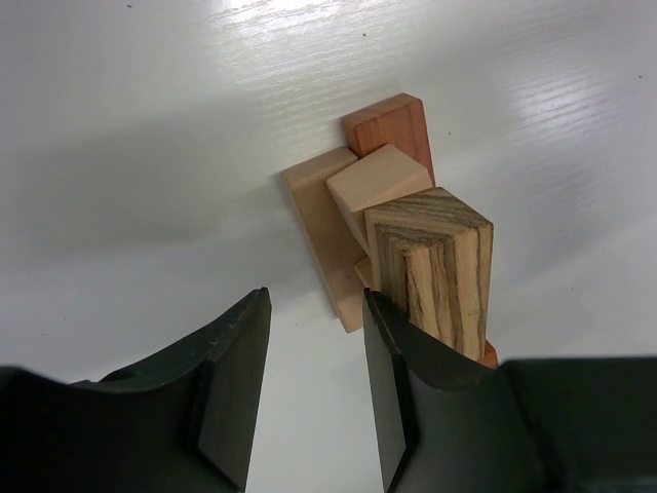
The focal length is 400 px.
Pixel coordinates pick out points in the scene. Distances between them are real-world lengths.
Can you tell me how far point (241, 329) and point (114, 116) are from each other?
0.089 metres

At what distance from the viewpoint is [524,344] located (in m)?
0.290

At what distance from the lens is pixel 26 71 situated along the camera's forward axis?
0.121 metres

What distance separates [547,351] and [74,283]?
0.314 meters

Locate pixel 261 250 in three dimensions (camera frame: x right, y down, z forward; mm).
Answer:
(-32, 1, 179)

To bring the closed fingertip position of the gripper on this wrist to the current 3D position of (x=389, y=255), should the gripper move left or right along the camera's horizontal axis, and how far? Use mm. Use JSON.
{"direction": "right", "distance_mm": 24}

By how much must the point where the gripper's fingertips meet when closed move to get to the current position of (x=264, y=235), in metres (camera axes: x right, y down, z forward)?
(-0.023, -0.023, 0.027)

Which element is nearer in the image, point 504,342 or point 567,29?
point 567,29

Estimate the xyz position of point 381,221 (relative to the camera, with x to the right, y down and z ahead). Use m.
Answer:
(0.015, -0.008, 0.126)

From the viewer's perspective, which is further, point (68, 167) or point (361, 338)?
point (361, 338)

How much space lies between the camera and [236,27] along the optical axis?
0.438 feet

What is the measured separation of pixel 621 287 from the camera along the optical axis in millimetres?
295

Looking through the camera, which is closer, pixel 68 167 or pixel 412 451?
pixel 412 451

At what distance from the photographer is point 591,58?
0.186 meters

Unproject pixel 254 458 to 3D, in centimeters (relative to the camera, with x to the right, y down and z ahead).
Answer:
(-5.0, 13.4, 25.4)

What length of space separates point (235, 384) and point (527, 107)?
17.7 centimetres

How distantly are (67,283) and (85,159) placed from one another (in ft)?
0.174

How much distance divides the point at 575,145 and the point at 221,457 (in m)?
0.220

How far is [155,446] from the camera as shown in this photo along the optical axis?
2.26 inches

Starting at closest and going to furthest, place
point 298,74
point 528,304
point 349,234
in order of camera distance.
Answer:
point 298,74
point 349,234
point 528,304

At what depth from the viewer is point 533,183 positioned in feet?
0.700

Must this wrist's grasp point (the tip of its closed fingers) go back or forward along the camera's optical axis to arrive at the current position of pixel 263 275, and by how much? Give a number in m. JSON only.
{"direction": "forward", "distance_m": 0.037}

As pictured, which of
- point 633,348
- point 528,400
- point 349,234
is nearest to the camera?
point 528,400

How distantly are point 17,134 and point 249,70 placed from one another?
7.8cm

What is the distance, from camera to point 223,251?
0.174m

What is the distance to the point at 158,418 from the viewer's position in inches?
2.13

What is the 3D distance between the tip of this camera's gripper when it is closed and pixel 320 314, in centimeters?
6.4
